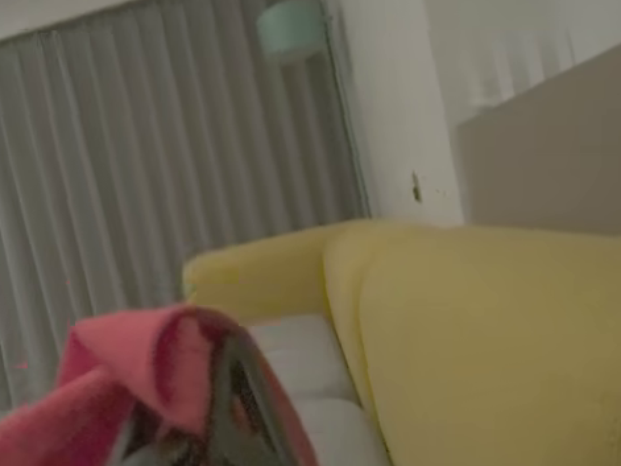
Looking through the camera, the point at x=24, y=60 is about 361.7 centimetres away.
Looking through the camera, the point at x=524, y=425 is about 44.8 centimetres away.
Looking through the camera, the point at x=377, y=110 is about 267.3 centimetres away.
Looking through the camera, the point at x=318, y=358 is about 189.6 centimetres away.
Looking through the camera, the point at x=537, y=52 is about 165.3 centimetres away.
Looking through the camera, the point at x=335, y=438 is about 119.2 centimetres away.
